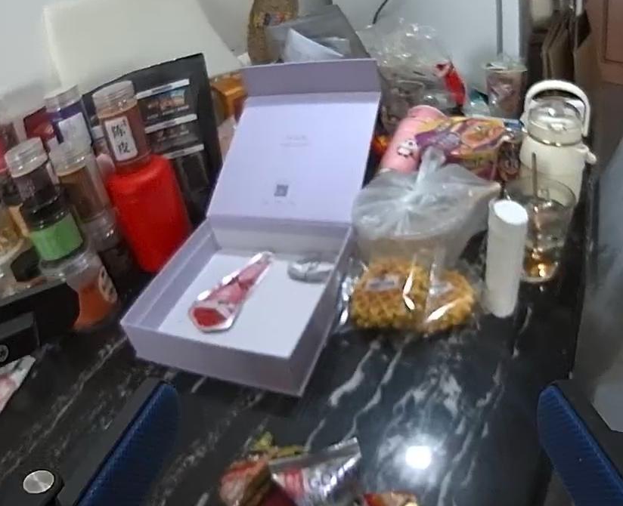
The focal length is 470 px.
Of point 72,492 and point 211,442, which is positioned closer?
point 72,492

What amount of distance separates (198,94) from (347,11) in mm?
691

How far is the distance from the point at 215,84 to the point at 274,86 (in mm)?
216

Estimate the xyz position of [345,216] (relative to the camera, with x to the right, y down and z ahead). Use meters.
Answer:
(0.043, -0.046, 0.587)

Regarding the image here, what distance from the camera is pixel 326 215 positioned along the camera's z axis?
0.60 m

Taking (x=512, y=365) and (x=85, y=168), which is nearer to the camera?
(x=512, y=365)

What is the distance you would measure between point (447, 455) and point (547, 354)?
0.16 meters

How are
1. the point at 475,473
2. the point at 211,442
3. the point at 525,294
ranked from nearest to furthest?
the point at 475,473, the point at 211,442, the point at 525,294

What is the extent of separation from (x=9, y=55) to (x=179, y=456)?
617mm

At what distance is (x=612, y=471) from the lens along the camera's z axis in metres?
0.07

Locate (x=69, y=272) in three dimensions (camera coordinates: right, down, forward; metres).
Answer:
(-0.310, 0.025, 0.537)

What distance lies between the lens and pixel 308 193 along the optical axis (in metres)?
0.62

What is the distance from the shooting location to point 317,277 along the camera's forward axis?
59.1 cm

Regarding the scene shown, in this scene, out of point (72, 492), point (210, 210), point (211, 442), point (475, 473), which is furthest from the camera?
point (210, 210)

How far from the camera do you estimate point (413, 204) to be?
522 mm

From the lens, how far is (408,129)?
72.4 centimetres

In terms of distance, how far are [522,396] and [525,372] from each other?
0.03 m

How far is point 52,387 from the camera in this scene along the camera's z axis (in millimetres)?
512

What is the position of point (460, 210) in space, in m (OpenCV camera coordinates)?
(0.163, -0.047, 0.495)

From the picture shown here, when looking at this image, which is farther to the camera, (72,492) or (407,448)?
(407,448)

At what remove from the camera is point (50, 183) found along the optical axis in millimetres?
558

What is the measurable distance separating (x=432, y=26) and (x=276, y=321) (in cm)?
89.5

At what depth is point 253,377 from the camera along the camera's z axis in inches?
18.28
